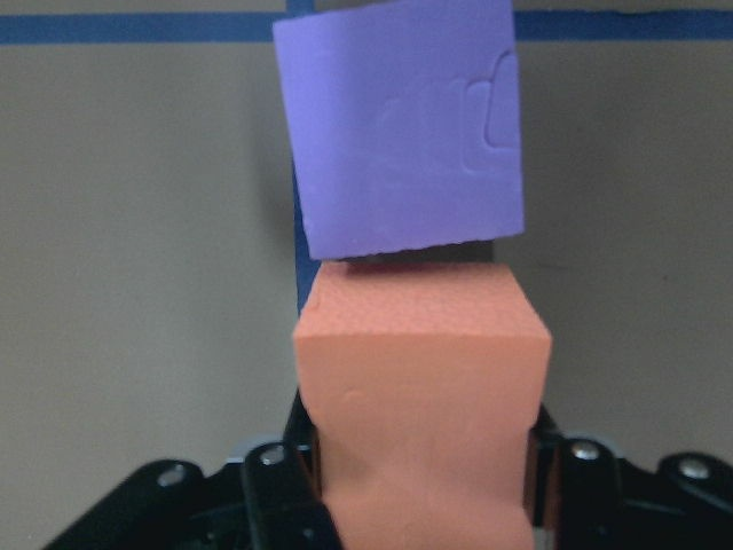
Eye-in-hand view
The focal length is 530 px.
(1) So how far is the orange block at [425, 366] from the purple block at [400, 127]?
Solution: 2.2 inches
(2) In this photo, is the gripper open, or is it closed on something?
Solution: The gripper is closed on an orange block.
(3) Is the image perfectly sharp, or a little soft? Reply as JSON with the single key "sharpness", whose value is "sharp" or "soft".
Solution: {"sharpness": "soft"}
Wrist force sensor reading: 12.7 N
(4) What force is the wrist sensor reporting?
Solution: The wrist sensor is reporting a force of 12.7 N.
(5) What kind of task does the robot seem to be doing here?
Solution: Stacking or arranging blocks
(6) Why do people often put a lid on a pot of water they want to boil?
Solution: A lid traps heat, so the water boils sooner.
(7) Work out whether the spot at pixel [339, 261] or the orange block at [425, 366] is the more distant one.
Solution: The spot at pixel [339, 261]
